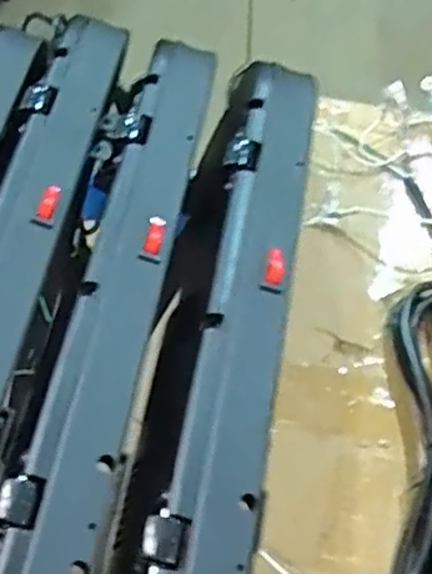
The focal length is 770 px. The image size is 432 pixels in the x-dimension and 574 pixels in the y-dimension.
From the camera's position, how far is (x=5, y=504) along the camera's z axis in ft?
1.116

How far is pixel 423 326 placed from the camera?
55.2 cm

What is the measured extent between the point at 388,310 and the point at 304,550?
0.610 feet

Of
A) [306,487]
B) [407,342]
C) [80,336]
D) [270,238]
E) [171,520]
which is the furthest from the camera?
[407,342]

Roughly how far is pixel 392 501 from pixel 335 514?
4.0 centimetres

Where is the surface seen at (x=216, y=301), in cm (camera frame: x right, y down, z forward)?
(0.0, 0.8, 41.1)

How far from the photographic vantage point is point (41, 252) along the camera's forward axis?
423 millimetres

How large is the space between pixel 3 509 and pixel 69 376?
0.074m

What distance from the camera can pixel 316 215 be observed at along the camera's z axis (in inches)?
23.46

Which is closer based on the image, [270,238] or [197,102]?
[270,238]

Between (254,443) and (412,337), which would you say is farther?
(412,337)

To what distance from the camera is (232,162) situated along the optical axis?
462mm

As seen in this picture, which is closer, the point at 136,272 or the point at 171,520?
the point at 171,520

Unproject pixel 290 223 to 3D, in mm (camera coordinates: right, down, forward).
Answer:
(42, -36, 445)

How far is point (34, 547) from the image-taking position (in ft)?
1.092

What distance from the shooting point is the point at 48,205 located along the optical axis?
430 millimetres

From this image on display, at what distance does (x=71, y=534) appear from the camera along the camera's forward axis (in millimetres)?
336

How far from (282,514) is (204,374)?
0.132m

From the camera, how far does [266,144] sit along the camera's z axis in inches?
18.50

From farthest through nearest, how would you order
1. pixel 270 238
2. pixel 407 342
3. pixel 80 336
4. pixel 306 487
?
pixel 407 342
pixel 306 487
pixel 270 238
pixel 80 336

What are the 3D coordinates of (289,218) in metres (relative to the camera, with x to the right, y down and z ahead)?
(0.041, -0.039, 0.446)

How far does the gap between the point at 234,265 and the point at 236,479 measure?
12.0cm

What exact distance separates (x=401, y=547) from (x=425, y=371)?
0.125 m
